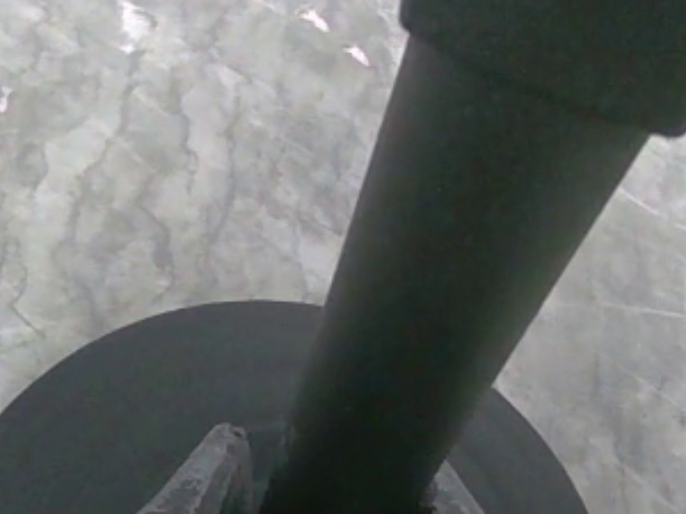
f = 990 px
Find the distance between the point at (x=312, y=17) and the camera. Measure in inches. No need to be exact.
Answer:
10 in.
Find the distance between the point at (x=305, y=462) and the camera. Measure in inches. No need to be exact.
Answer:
4 in.
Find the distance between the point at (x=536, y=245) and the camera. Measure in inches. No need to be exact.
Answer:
3 in.
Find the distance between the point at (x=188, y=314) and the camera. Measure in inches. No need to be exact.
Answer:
7 in.
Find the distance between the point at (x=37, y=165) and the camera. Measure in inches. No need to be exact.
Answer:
8 in.
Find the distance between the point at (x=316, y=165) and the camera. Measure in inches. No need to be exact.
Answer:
9 in.
